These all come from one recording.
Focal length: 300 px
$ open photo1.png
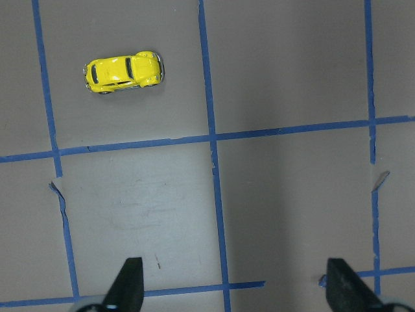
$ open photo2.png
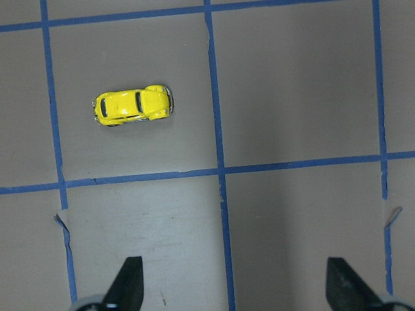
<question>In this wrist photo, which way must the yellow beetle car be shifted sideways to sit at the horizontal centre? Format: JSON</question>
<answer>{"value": "right"}</answer>
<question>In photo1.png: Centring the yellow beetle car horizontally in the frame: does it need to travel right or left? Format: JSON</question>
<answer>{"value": "right"}</answer>
